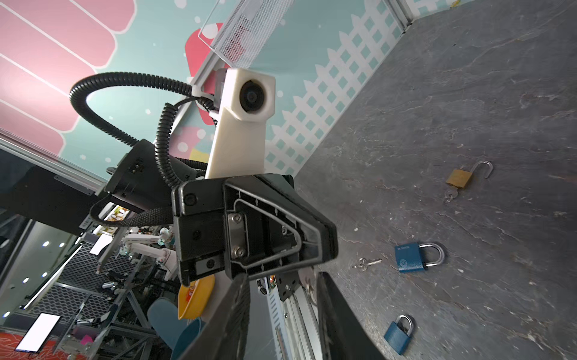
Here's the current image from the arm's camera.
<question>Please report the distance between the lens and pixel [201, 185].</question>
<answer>I'd say 13.0cm.</answer>
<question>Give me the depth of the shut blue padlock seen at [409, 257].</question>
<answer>Depth: 29.7cm.</answer>
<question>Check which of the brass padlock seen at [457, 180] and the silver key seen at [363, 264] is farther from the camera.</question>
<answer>The silver key is further away.</answer>
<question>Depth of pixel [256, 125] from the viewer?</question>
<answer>That's 15.9cm.</answer>
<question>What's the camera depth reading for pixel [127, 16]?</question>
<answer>I'd say 53.4cm.</answer>
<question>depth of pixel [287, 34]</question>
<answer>63.3cm.</answer>
